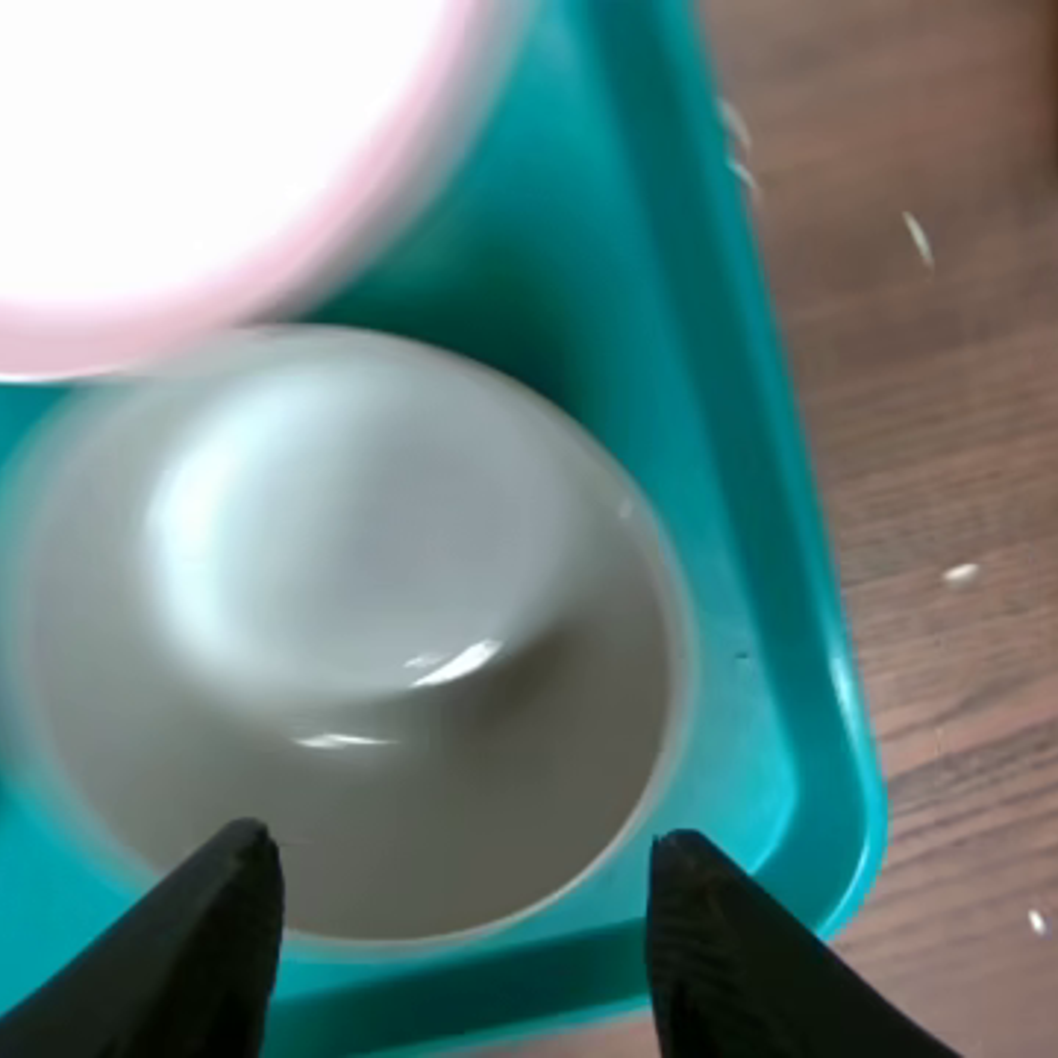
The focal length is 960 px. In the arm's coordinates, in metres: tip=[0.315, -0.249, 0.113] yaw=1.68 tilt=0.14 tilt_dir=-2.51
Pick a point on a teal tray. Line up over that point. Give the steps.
Teal tray: pixel (571, 268)
Where the gripper would land: (499, 538)
Error right in the image ≈ 0.012 m
Error up in the image ≈ 0.052 m
Image right, in the arm's axes = (cos(yaw), sin(yaw)) = (cos(1.68), sin(1.68)) = (-0.109, 0.994)
Image up, in the arm's axes = (-sin(yaw), cos(yaw)) = (-0.994, -0.109)
Move = error right × image right + error up × image up = 0.012 × (-0.109, 0.994) + 0.052 × (-0.994, -0.109) = (-0.053, 0.006) m
New position = tip + move = (0.315, -0.249) + (-0.053, 0.006) = (0.262, -0.243) m
Distance to move = √((-0.053)² + 0.006²) = 0.053 m
Already lined up (within 0.02 m)? 0.053 ≥ 0.02, so no
